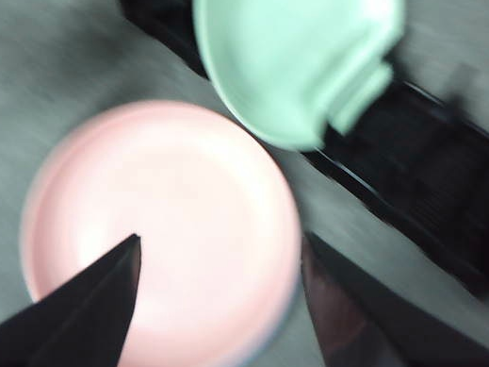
TCP lateral offset to the pink plate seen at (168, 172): 4.6 centimetres left
